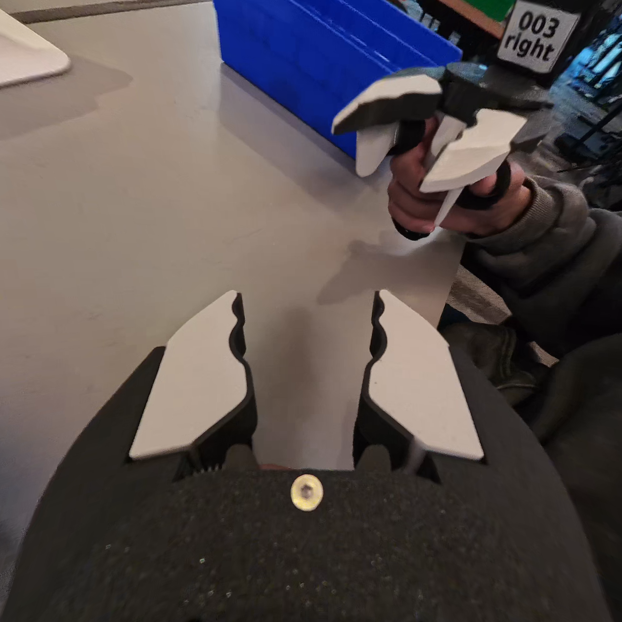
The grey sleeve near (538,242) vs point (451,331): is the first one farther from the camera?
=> no
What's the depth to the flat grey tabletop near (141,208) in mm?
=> around 236mm
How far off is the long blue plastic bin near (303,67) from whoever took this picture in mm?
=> around 316mm
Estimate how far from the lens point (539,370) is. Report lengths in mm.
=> around 342mm
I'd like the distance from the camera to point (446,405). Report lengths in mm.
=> around 70mm
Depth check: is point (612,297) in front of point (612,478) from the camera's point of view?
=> no
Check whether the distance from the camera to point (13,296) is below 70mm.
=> no
